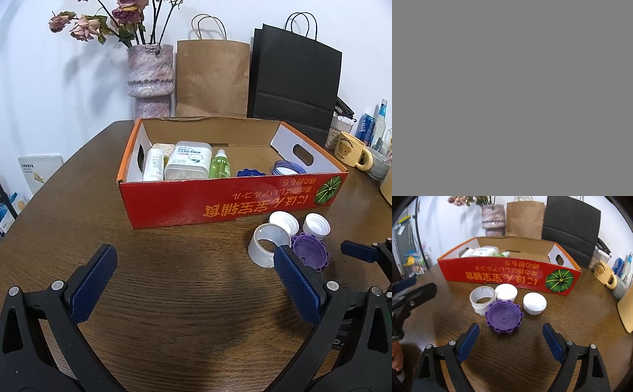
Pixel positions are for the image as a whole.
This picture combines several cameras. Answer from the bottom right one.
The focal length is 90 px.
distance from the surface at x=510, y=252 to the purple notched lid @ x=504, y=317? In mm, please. 292 millimetres.
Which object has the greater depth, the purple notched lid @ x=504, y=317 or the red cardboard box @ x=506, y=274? The red cardboard box.
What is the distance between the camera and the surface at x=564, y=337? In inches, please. 4.8 inches.
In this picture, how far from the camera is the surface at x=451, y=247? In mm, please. 704 millimetres.
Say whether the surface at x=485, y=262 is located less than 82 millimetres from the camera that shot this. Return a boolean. False
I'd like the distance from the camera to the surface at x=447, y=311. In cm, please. 15.0 centimetres.
